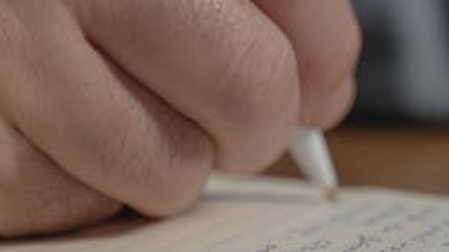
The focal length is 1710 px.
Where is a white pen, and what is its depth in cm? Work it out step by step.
Position in the image: (314, 159)
Endpoints: (300, 128), (332, 198)
Size in the image = √((332 − 300)² + (198 − 128)²) = 77 px
True size ≈ 1.7 cm
Distance = focal length × true size / size in the image = 1710 × 1.7 / 77 = 37.8 cm
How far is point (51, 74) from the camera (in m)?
0.32
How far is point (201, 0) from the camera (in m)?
0.32
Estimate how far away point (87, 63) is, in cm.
32.1
